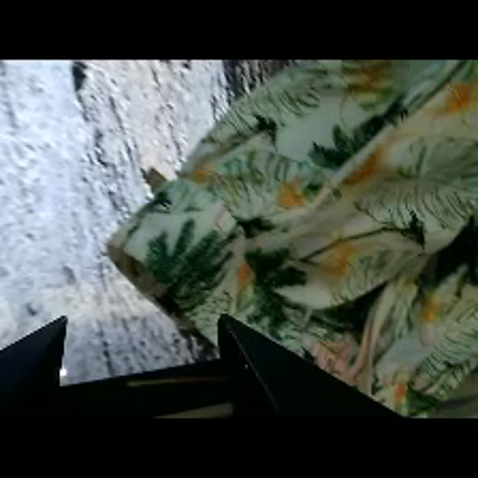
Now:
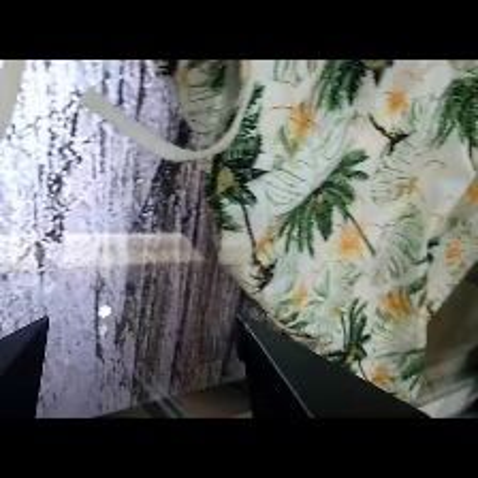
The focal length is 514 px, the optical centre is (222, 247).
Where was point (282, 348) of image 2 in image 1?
on the gripper
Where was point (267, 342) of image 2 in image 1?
on the gripper
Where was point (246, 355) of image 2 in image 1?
on the gripper
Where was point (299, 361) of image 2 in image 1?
on the gripper
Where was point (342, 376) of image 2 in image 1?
on the gripper
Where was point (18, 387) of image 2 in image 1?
on the gripper
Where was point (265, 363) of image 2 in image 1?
on the gripper
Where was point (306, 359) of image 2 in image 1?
on the gripper
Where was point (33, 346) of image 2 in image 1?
on the gripper
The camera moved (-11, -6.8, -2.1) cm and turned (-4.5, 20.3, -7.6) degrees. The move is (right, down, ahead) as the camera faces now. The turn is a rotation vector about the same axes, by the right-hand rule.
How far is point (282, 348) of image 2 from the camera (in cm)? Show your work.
Match in image 1: it moves with the camera, so can't triangulate
Depth ~ 13.5 cm
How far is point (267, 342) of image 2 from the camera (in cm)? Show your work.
Match in image 1: it moves with the camera, so can't triangulate
Depth ~ 14.0 cm
